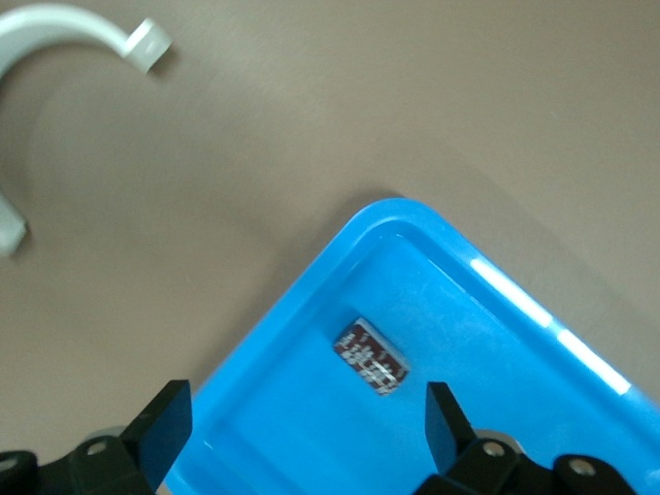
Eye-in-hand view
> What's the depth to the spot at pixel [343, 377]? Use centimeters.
28.4
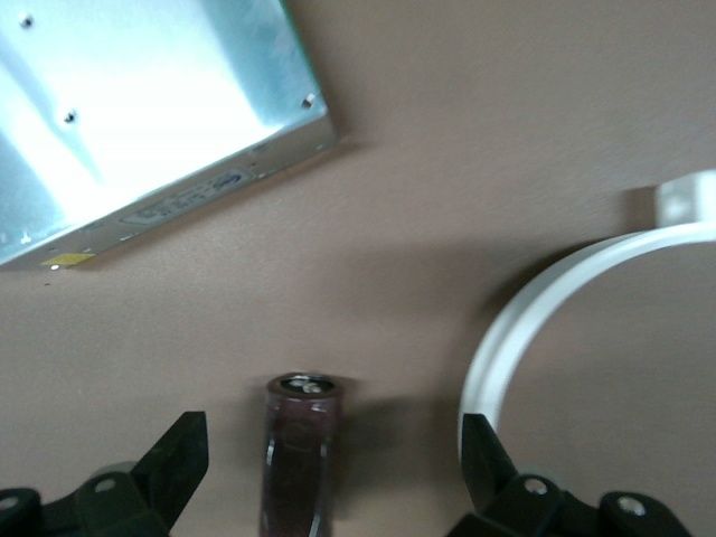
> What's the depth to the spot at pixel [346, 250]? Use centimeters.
17.8
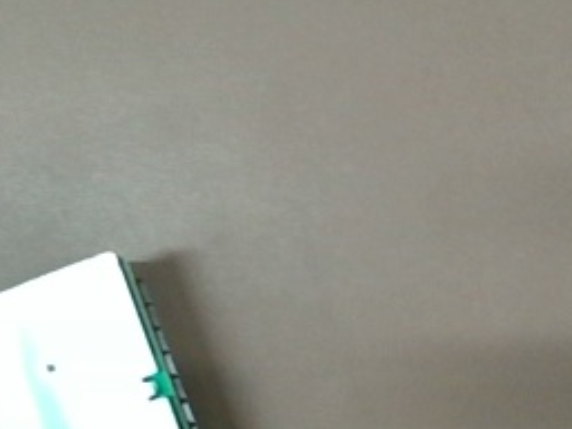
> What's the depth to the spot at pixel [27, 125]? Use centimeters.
35.4
